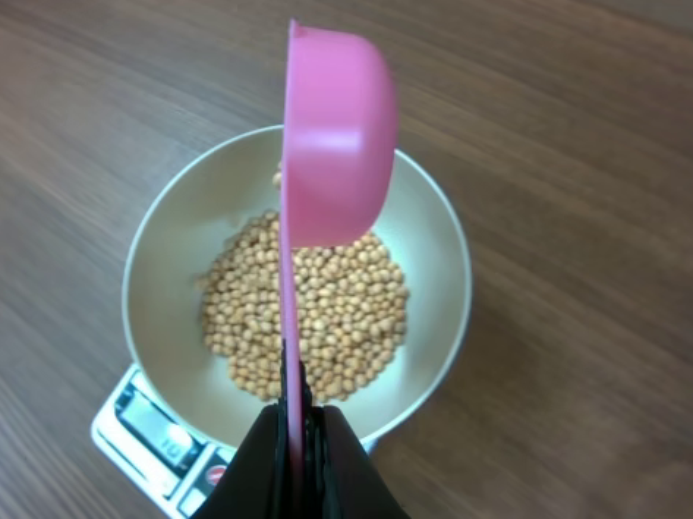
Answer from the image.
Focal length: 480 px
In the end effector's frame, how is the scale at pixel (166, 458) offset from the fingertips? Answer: Left: 8.4 cm / down: 16.2 cm / forward: 13.9 cm
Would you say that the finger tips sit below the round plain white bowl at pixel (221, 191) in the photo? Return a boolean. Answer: True
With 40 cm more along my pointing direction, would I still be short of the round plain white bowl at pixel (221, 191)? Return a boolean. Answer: False
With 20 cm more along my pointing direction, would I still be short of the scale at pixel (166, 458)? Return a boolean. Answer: False
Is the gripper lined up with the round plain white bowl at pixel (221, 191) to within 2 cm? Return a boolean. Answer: False
